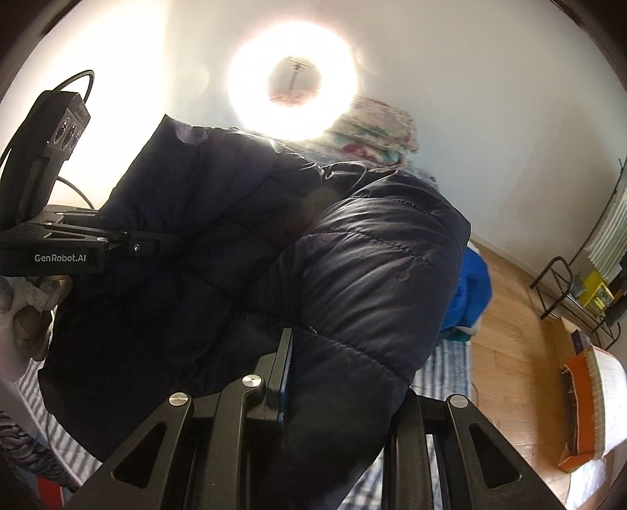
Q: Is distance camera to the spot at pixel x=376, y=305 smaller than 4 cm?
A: No
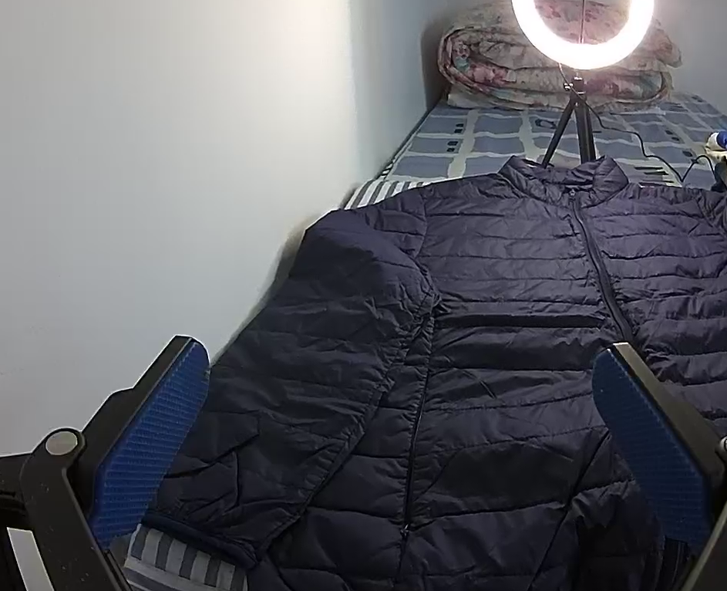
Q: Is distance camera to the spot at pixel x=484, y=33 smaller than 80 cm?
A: No
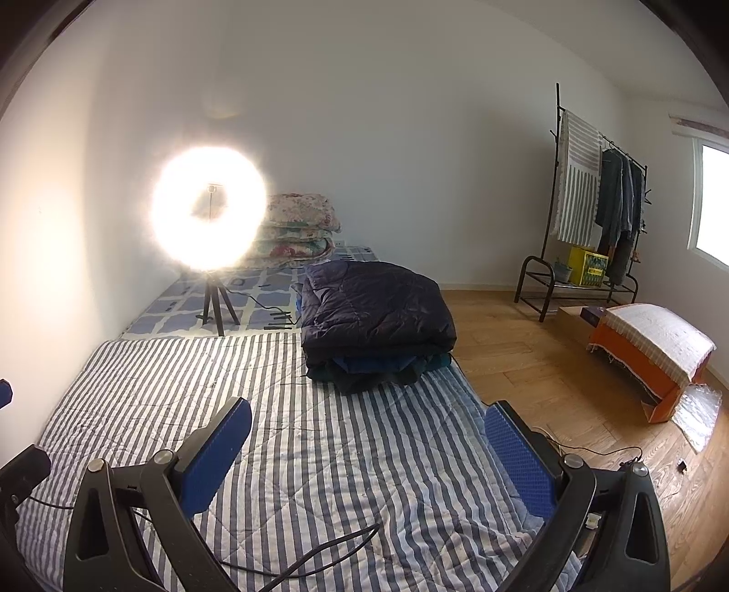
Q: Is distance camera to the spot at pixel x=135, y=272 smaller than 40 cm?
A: No
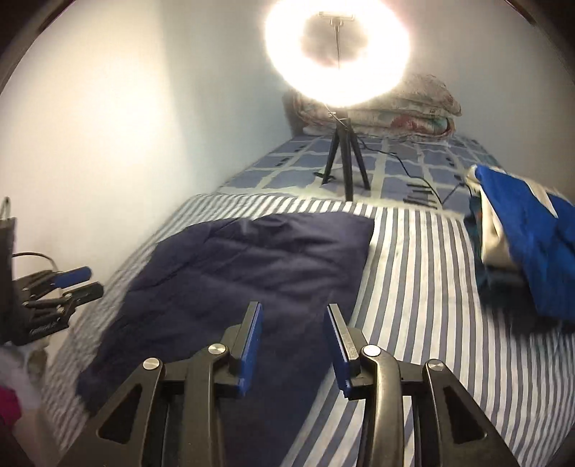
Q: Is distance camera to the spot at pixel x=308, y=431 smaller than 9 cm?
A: No
